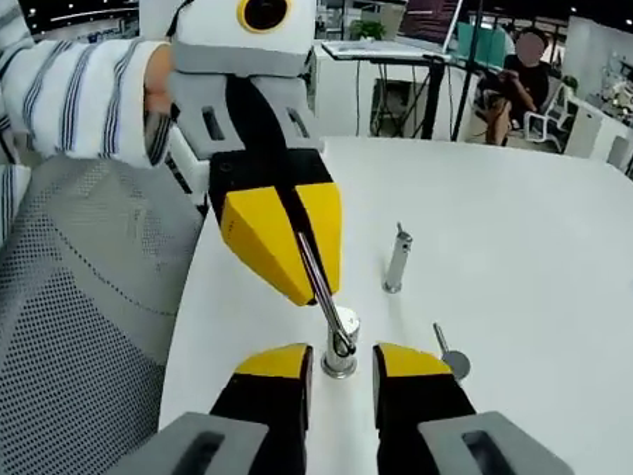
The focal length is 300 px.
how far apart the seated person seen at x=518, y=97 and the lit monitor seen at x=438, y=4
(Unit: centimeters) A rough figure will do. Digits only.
165
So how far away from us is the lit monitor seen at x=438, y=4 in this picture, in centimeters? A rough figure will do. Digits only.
49
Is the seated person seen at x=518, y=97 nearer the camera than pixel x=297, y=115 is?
no
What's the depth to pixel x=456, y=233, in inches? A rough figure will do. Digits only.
13
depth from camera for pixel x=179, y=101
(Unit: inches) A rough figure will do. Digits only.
5
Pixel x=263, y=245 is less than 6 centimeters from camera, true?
no
